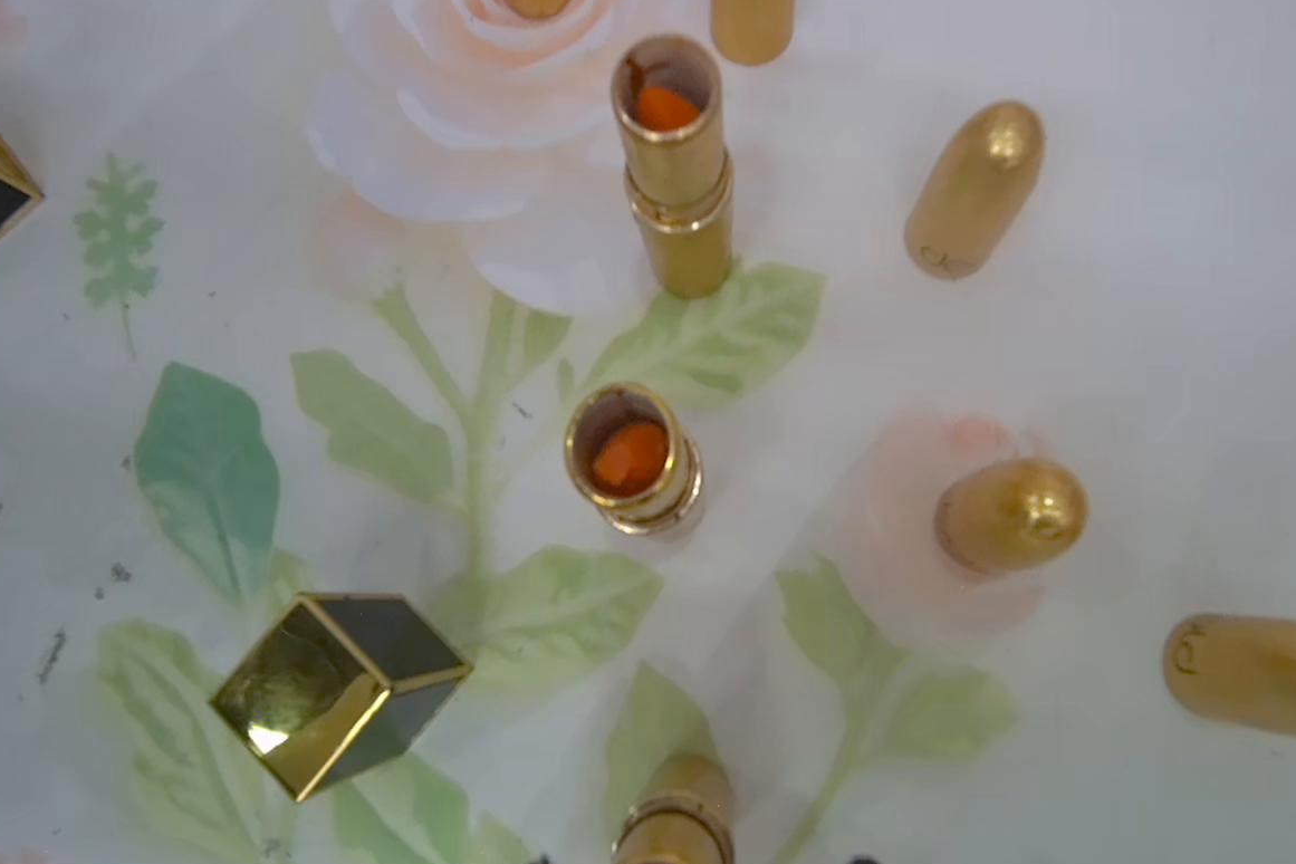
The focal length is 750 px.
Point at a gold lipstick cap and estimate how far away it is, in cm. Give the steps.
Pixel: (975, 194)
Opposite edges: (929, 272), (1025, 105)
Span in pixels = sqrt((1025 - 929)**2 + (272 - 105)**2) = 193 px
Actual span ~ 3.6 cm
Depth = focal length * actual span / span in pixels = 750 * 3.6 / 193 = 14.0 cm
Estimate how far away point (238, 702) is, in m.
0.120
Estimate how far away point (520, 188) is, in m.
0.169
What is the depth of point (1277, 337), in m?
0.157
